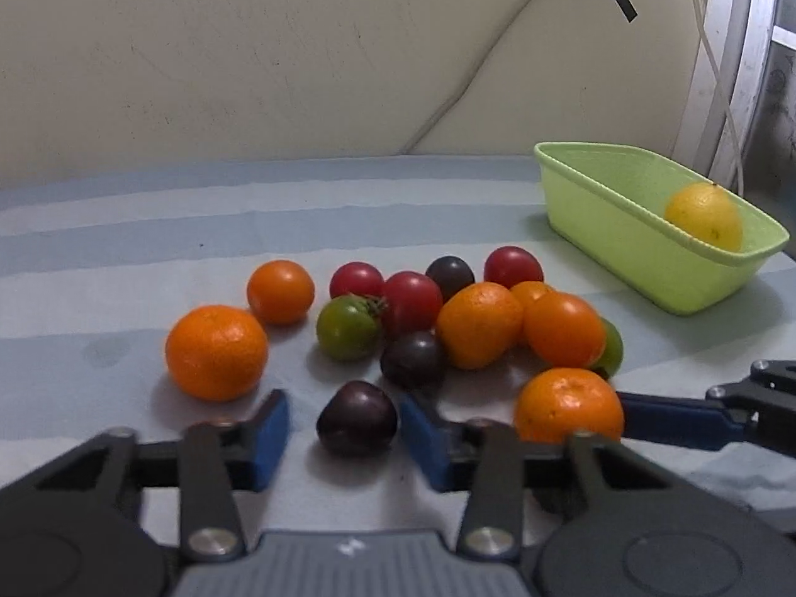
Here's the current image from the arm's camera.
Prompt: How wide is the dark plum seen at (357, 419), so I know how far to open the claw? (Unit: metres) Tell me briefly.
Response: The dark plum seen at (357, 419) measures 0.025 metres across.

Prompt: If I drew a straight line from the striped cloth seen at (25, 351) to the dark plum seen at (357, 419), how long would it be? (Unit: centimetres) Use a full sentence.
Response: Measured in 3D, the distance from the striped cloth seen at (25, 351) to the dark plum seen at (357, 419) is 15.5 centimetres.

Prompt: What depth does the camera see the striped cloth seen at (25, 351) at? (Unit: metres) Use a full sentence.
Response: In camera coordinates, the striped cloth seen at (25, 351) has a depth of 0.177 metres.

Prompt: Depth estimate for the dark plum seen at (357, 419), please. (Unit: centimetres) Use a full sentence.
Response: Seen from the camera, the dark plum seen at (357, 419) lies at a depth of 14.5 centimetres.

